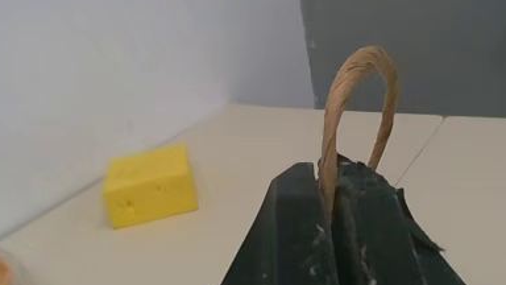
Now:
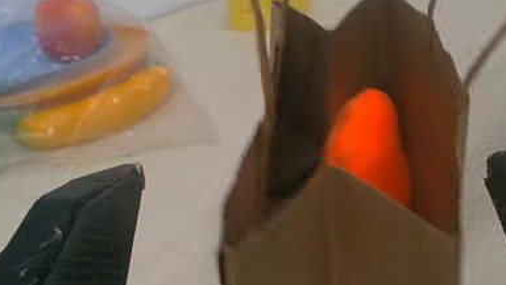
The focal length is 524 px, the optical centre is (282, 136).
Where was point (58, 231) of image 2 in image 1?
on the gripper
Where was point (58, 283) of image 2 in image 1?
on the gripper
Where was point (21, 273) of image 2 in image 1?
on the gripper
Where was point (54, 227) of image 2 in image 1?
on the gripper
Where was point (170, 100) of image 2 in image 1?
out of view
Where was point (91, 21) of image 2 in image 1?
out of view
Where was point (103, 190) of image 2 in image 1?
on the gripper
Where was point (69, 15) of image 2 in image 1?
out of view
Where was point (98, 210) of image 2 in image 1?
on the gripper
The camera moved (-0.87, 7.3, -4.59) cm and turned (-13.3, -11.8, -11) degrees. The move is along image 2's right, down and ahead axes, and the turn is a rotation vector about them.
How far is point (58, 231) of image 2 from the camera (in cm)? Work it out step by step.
Same point in image 1: it moves with the camera, so can't triangulate
Depth ≈ 6.9 cm
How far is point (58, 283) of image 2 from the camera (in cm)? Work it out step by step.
Same point in image 1: it moves with the camera, so can't triangulate
Depth ≈ 6.4 cm
